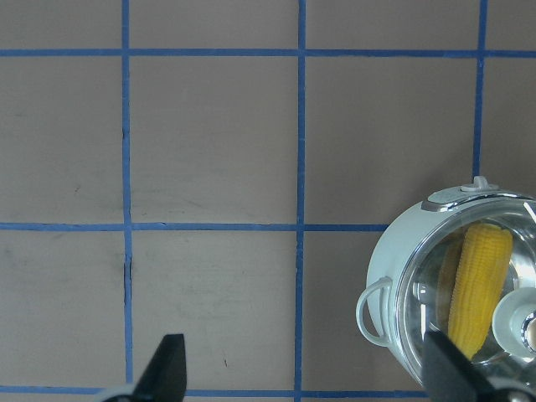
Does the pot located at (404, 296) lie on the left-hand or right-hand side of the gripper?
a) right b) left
a
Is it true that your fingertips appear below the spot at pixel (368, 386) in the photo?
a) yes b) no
b
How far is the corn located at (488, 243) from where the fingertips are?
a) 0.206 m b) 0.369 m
b
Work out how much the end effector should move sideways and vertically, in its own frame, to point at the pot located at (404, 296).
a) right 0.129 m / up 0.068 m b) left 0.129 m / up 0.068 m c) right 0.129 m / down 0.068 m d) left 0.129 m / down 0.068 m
c
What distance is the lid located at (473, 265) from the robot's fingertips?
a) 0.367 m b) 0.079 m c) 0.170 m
a
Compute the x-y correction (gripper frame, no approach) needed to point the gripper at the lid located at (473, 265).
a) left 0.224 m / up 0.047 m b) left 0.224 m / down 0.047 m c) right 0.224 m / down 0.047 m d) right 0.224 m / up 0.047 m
c
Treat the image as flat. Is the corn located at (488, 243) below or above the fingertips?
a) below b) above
b
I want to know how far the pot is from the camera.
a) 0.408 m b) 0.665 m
a
